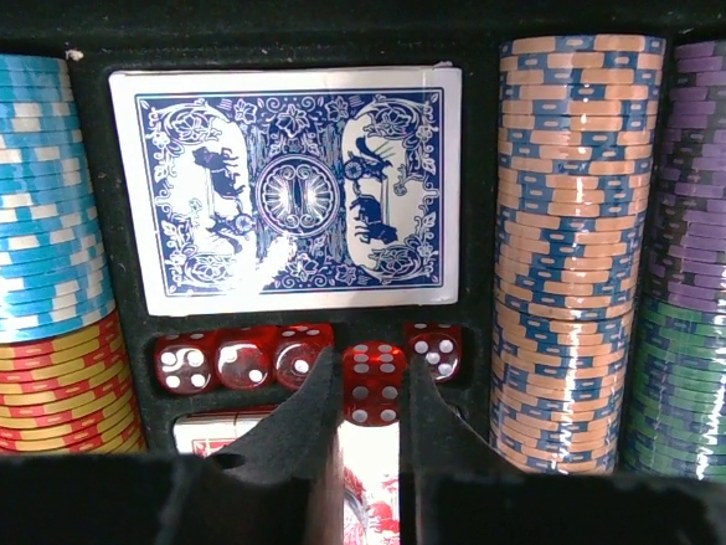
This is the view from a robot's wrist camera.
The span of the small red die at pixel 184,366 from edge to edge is 1.7 cm.
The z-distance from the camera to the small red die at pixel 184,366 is 16.2 cm.
